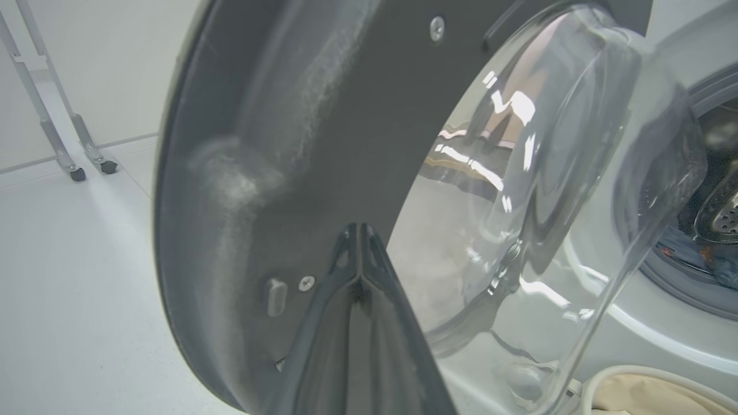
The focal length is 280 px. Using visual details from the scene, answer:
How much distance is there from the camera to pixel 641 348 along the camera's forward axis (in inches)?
16.71

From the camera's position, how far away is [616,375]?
0.415 metres

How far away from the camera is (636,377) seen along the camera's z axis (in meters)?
0.411

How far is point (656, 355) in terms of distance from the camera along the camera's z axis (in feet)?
1.355

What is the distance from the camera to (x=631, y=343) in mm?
433

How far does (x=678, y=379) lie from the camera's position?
1.281ft

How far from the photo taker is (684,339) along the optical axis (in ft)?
1.292

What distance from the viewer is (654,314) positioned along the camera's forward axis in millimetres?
409

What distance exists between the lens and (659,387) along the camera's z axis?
0.401 m

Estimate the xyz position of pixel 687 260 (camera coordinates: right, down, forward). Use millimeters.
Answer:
(502, 90, 422)
